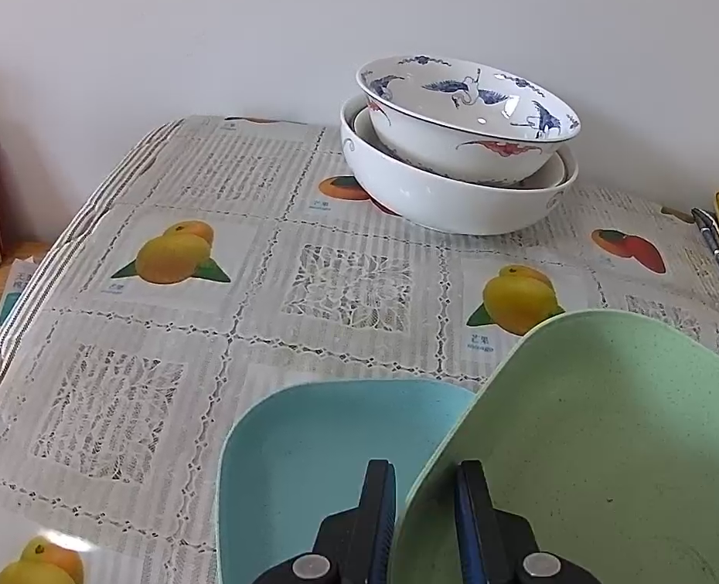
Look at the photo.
Question: Need to know the nearer one: the blue-patterned white porcelain bowl seen at (469, 116) or the larger white bowl seen at (454, 197).
Answer: Between the larger white bowl seen at (454, 197) and the blue-patterned white porcelain bowl seen at (469, 116), the nearer to the camera turns out to be the larger white bowl.

Question: Looking at this photo, what's the depth of the light blue square plate seen at (322, 460)? Round it.
Answer: Along the camera's viewing axis, the light blue square plate seen at (322, 460) is 0.22 m out.

Question: How far into the scene is the surface at (32, 419), counting from the camera? Round it.
Answer: The surface at (32, 419) appears at a camera distance of 0.22 m.

Question: Quick one: the fruit-print tablecloth seen at (136, 375) or the pale green square plastic plate seen at (624, 498), which is farther out from the camera?
Answer: Between the fruit-print tablecloth seen at (136, 375) and the pale green square plastic plate seen at (624, 498), the one that lies farther from the camera is the fruit-print tablecloth.

Question: What distance separates the surface at (197, 134) from the camera? Round it.
Answer: The range from the camera to the surface at (197, 134) is 0.46 m.

Question: distance from camera to the surface at (96, 46)? Round it.
Answer: The z-distance from the camera to the surface at (96, 46) is 0.43 m.

Question: Need depth of the surface at (666, 579) from the camera. Round it.
Answer: The distance from the camera to the surface at (666, 579) is 0.11 m.

Question: Under 0.4 m from the camera, the surface at (542, 191)?
Answer: yep

